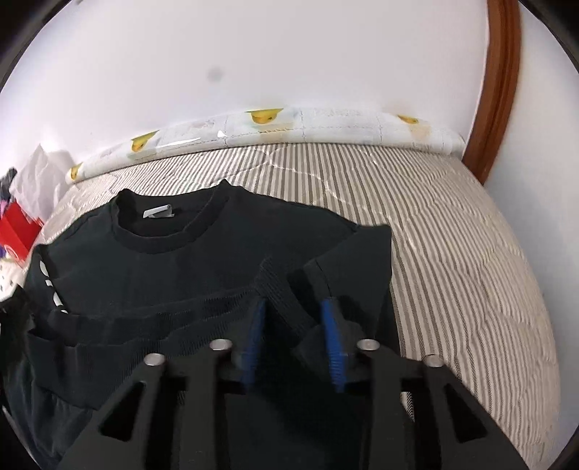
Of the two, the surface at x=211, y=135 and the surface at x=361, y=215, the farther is the surface at x=211, y=135.
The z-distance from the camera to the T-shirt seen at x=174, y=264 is 7.3 inches.
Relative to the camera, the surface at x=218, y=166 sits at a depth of 12.3 inches.
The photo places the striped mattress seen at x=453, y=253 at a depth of 7.7 inches.
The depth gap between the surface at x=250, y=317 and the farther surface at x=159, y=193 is 7.2 inches.
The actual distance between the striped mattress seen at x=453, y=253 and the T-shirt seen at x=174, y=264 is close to 11.0 inches.
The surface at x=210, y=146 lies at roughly 13.3 inches from the camera.
